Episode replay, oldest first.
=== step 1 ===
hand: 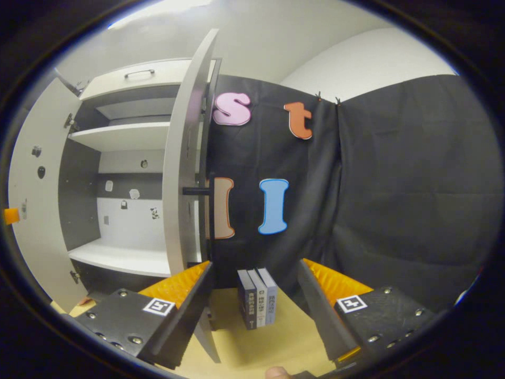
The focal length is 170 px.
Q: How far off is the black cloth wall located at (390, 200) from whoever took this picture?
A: Approx. 612 millimetres
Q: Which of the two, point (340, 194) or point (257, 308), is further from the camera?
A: Point (340, 194)
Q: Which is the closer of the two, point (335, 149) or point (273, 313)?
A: Point (273, 313)
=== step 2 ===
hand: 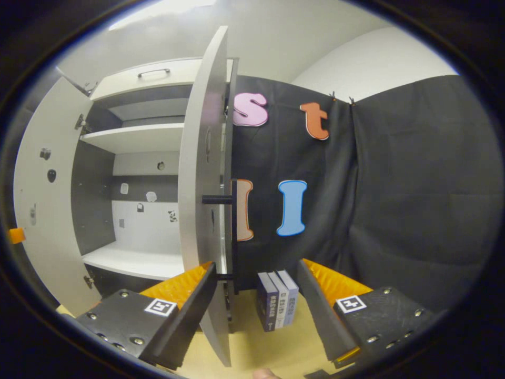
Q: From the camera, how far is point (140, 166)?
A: Approx. 584 millimetres
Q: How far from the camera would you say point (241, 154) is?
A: Approx. 768 millimetres
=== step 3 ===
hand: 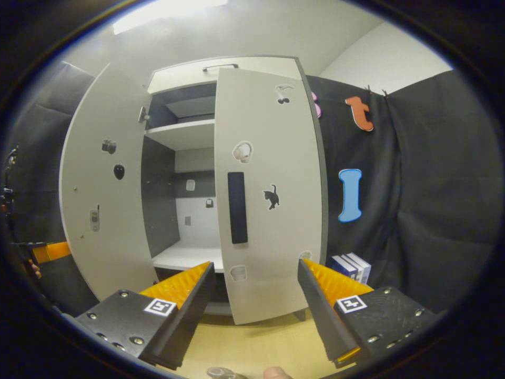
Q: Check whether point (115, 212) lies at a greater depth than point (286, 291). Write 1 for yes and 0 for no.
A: 0
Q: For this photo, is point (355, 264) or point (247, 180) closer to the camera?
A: Point (247, 180)
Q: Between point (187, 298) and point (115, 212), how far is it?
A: Approx. 320 millimetres
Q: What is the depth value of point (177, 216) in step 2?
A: Approx. 638 millimetres
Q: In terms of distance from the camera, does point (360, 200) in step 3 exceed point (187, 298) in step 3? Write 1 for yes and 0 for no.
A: 1
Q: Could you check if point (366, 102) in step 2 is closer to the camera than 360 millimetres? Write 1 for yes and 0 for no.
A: 0
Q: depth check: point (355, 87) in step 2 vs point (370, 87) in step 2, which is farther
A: Point (355, 87) in step 2
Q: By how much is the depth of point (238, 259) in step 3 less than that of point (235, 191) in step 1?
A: 465 millimetres
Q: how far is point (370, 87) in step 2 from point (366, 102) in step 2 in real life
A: Approx. 179 millimetres
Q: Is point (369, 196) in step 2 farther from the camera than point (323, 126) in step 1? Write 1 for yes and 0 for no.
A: 0
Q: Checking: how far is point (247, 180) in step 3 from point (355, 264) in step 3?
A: Approx. 525 millimetres
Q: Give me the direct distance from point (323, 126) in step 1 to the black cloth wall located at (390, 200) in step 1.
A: Approx. 632 millimetres
